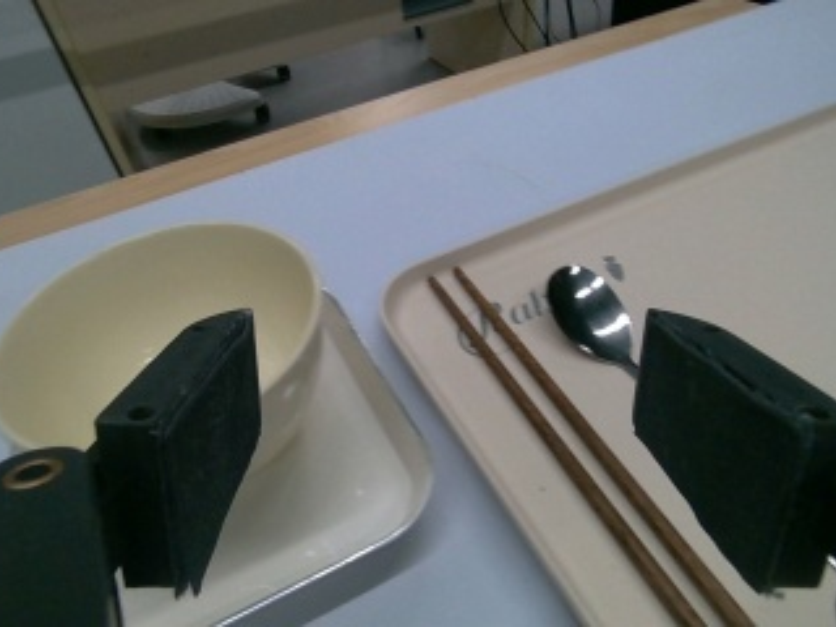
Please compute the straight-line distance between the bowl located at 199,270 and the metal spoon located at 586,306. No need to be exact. 7 inches.
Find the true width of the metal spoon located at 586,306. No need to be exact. 1 inch.
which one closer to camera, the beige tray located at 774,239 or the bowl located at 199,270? The bowl.
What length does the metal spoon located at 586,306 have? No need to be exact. 2 inches.
